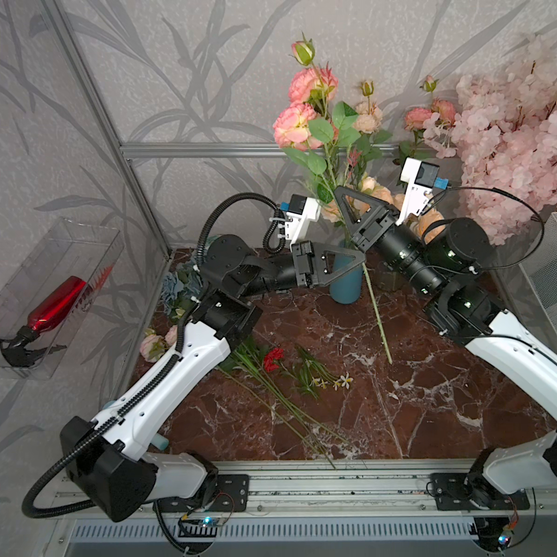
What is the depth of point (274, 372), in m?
0.935
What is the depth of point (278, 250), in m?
0.540
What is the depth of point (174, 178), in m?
1.050
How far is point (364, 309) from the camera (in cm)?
107.6
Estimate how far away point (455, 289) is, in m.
0.439
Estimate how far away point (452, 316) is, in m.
0.458
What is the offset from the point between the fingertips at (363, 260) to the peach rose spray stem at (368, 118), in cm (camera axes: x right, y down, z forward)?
5.2, -35.2, 28.6
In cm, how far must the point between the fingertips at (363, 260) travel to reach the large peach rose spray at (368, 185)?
13.3
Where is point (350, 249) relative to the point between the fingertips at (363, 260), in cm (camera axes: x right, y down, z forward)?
-2.2, -1.5, -1.0
